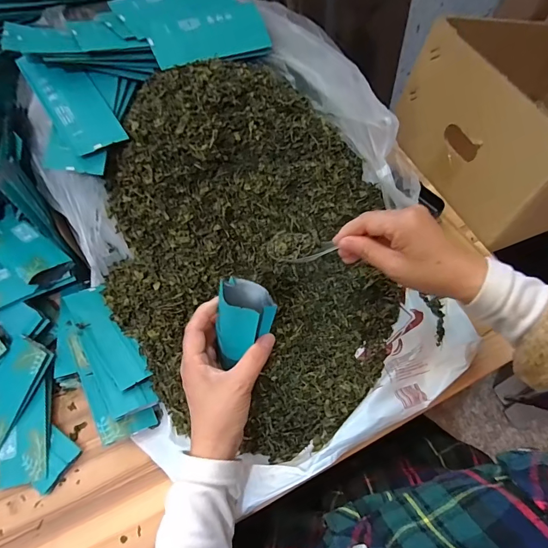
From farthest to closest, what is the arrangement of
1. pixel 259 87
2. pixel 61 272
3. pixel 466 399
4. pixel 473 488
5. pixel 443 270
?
1. pixel 466 399
2. pixel 61 272
3. pixel 259 87
4. pixel 443 270
5. pixel 473 488

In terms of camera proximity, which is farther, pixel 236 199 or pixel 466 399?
pixel 466 399

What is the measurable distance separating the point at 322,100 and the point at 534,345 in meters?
0.355

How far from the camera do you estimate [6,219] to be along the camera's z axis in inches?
20.83

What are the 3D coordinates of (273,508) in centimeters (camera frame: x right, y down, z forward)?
(0.0, 28.5, 42.5)

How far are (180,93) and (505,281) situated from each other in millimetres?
357

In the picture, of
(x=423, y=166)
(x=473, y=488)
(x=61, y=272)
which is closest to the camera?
(x=473, y=488)

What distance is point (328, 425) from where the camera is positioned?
37.8cm

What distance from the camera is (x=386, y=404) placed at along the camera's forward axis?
0.367m

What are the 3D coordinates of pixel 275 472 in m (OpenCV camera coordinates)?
(0.002, 0.193, 0.345)

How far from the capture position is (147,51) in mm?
446

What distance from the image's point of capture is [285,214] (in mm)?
446

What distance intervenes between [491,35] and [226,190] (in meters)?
0.641

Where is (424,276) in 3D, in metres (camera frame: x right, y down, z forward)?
(0.126, 0.003, 0.301)

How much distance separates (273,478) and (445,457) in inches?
9.47

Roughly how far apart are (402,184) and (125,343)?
37.8cm

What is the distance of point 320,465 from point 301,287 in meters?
0.201

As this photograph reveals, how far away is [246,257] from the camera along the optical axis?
1.480ft

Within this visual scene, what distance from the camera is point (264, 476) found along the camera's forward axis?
0.342m

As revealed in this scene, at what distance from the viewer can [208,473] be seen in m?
0.289

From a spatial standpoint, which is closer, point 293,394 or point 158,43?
point 293,394

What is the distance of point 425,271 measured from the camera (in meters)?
0.299

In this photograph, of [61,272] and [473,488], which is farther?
[61,272]
